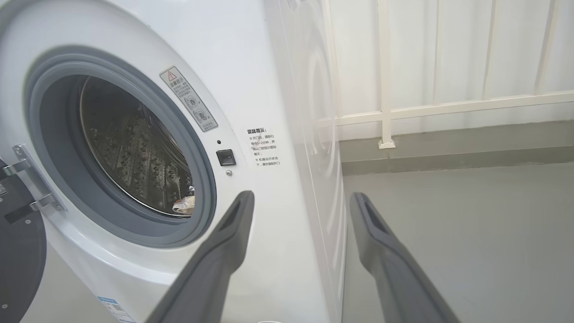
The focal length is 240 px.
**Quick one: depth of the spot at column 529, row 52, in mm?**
I'd say 896 millimetres.

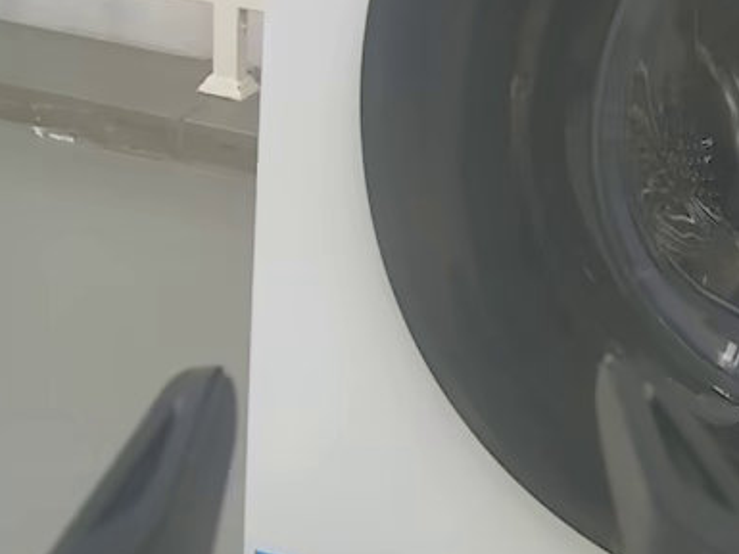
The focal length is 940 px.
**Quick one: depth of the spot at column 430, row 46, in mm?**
I'd say 369 millimetres.

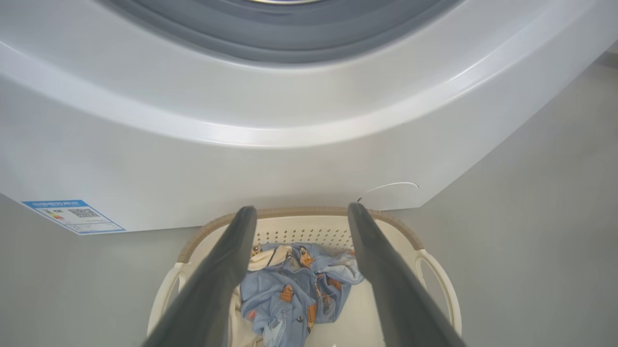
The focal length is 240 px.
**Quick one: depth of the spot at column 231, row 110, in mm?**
I'd say 216 millimetres.

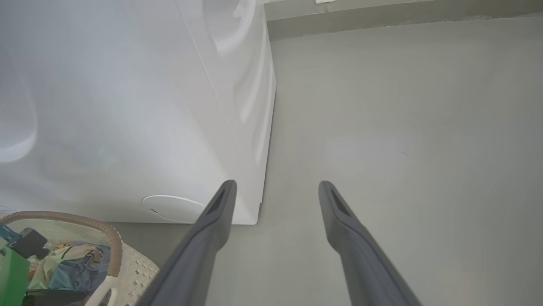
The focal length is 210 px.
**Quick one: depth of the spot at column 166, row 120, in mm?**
I'd say 179 millimetres.

